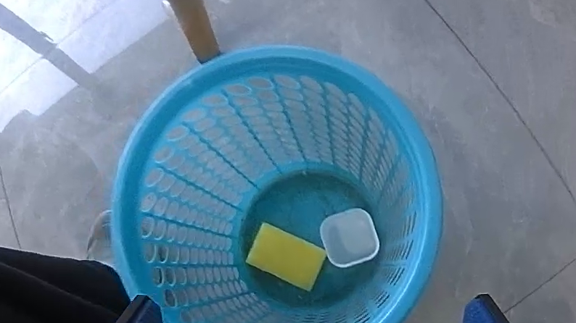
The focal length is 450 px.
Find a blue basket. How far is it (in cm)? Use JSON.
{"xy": [171, 191], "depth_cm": 42.3}
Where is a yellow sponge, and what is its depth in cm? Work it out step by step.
Pixel: (285, 256)
Opposite edges: (252, 242), (320, 272)
Size in the image = √((320 − 252)² + (272 − 242)²) = 74 px
Physical size ≈ 9.3 cm
Distance = focal length × physical size / size in the image = 450 × 9.3 / 74 = 56.6 cm
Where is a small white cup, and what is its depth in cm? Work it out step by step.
Pixel: (350, 238)
Opposite edges: (341, 211), (358, 265)
Size in the image = √((358 − 341)² + (265 − 211)²) = 57 px
Physical size ≈ 6.4 cm
Distance = focal length × physical size / size in the image = 450 × 6.4 / 57 = 50.5 cm
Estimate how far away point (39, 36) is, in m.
0.74
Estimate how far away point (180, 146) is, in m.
0.41
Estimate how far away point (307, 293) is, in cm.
55.5
